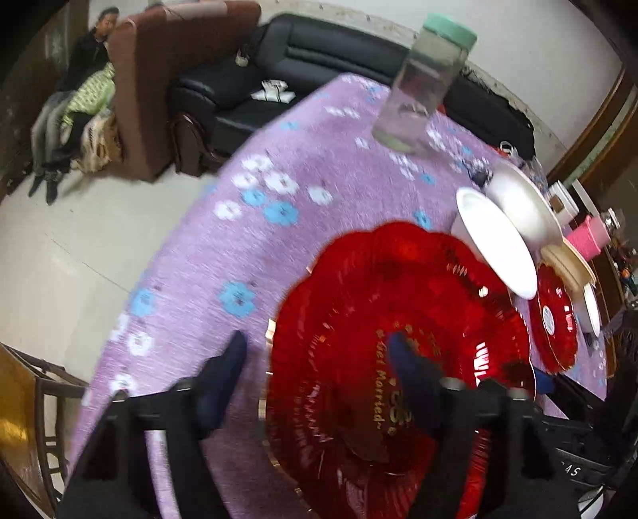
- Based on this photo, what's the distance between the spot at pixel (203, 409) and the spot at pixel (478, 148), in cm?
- 64 cm
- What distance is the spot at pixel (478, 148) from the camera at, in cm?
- 43 cm
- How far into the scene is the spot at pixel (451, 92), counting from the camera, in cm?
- 95 cm
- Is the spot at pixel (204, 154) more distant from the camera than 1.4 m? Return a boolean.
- false
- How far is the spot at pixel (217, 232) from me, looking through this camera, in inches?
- 6 in
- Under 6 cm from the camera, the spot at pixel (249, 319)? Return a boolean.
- false
